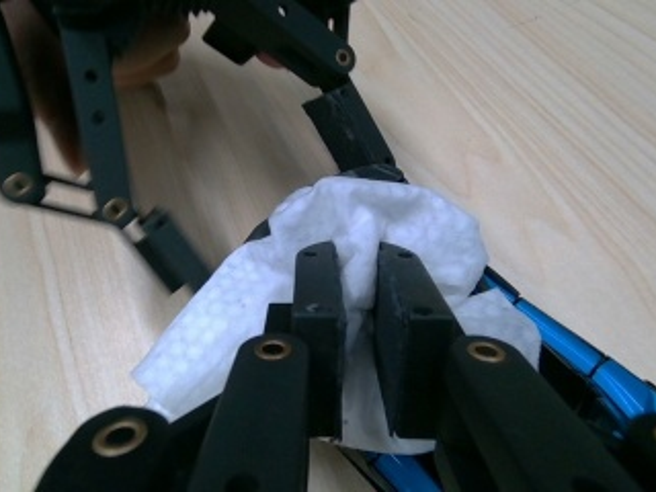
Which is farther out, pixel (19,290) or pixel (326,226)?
Pixel (19,290)
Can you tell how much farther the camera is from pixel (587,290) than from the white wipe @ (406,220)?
2.5 inches
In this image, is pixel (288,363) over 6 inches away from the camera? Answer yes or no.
No
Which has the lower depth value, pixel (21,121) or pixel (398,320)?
Pixel (398,320)
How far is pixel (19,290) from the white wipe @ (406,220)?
5.7 inches
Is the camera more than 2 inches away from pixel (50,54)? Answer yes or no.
Yes
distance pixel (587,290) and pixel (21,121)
7.0 inches
